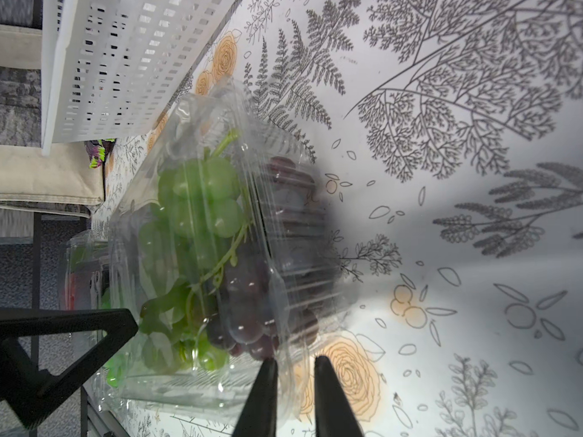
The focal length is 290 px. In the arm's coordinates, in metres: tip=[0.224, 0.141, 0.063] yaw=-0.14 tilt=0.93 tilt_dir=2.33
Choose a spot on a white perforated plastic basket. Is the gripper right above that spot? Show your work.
White perforated plastic basket: at (147, 4)
Spot straight below the gripper: (380, 333)
Error right in the picture ≈ -0.132 m
Error up in the picture ≈ 0.187 m
Picture right, in the arm's axes = (cos(yaw), sin(yaw)) = (cos(-0.14), sin(-0.14)) = (0.990, -0.140)
Picture up, in the arm's axes = (-sin(yaw), cos(yaw)) = (0.140, 0.990)
Move = error right × picture right + error up × picture up = -0.132 × (0.990, -0.140) + 0.187 × (0.140, 0.990) = (-0.105, 0.204) m
Goal = tip + move = (0.224, 0.141) + (-0.105, 0.204) = (0.119, 0.345) m
Length of the move = √((-0.105)² + 0.204²) = 0.229 m
Lined up (within 0.02 m)? 0.229 ≥ 0.02, so no
